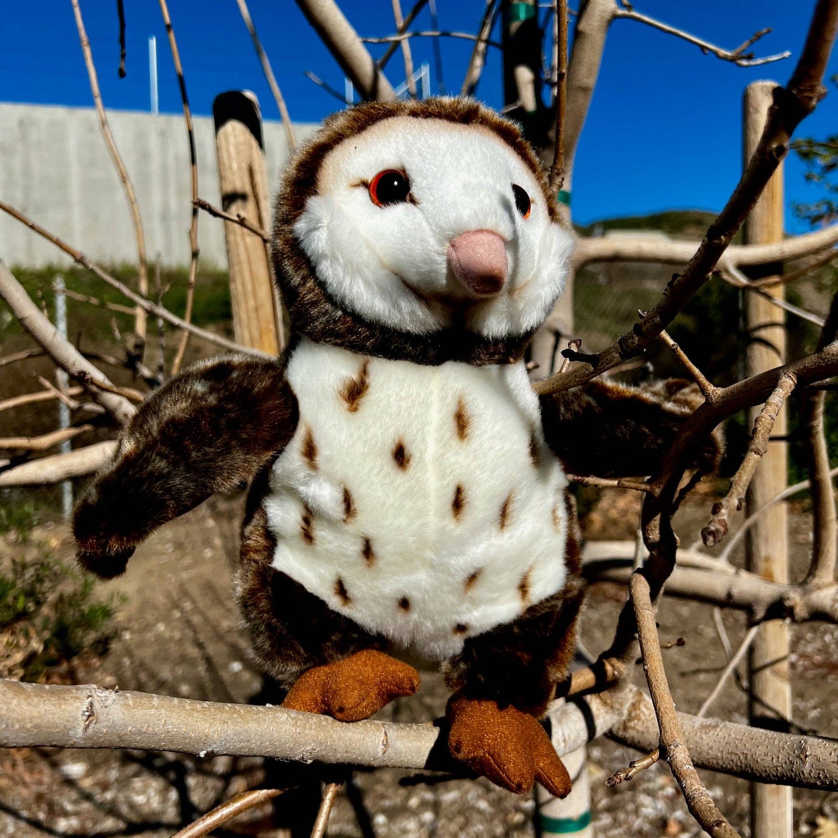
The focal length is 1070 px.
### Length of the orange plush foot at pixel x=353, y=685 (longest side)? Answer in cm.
about 6cm

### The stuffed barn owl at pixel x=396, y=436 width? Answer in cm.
about 28cm

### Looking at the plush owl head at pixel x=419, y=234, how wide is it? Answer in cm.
about 12cm

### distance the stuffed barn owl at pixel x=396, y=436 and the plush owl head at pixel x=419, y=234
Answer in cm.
about 8cm

